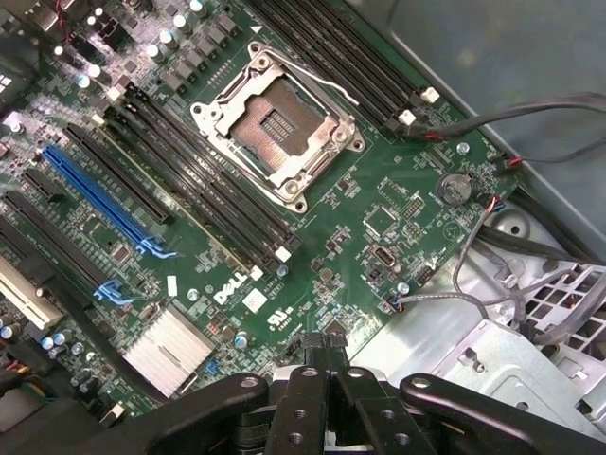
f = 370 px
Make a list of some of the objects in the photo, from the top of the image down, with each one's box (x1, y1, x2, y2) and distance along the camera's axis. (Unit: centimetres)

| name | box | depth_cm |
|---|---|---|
| green motherboard | [0, 1, 515, 415] | 24.9 |
| cylindrical capacitor | [173, 14, 192, 35] | 24.0 |
| cylindrical capacitor | [159, 29, 178, 50] | 24.1 |
| cylindrical capacitor | [146, 45, 165, 64] | 24.1 |
| cylindrical capacitor | [87, 64, 112, 84] | 24.1 |
| black cable | [397, 92, 606, 140] | 15.4 |
| black ram slot | [63, 123, 171, 225] | 24.0 |
| blue expansion slot | [43, 145, 177, 259] | 23.6 |
| black ram slot | [22, 168, 64, 203] | 24.0 |
| black ram slot | [2, 191, 109, 289] | 24.3 |
| black ram slot | [0, 217, 168, 403] | 23.0 |
| silver heatsink | [124, 307, 215, 397] | 24.1 |
| cylindrical capacitor | [53, 330, 73, 346] | 24.6 |
| cylindrical capacitor | [47, 345, 67, 359] | 24.2 |
| cylindrical capacitor | [70, 370, 92, 388] | 24.8 |
| cylindrical capacitor | [79, 377, 98, 394] | 24.7 |

